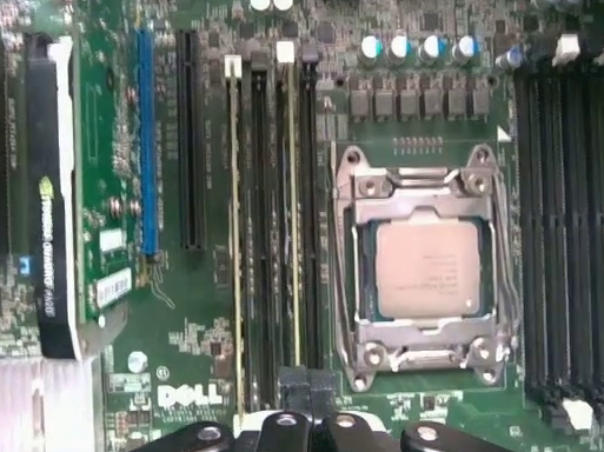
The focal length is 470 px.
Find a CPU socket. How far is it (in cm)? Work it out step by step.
Position in the image: (426, 300)
Opposite edges: (425, 168), (427, 369)
Apparent size = √((427 − 425)² + (369 − 168)²) = 201 px
Physical size ≈ 8.4 cm
Depth = focal length × physical size / apparent size = 470 × 8.4 / 201 = 19.6 cm
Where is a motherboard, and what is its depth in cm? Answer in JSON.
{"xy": [227, 155], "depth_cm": 19.6}
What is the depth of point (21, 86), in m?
0.19
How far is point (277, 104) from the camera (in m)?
0.19
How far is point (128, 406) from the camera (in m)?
0.19
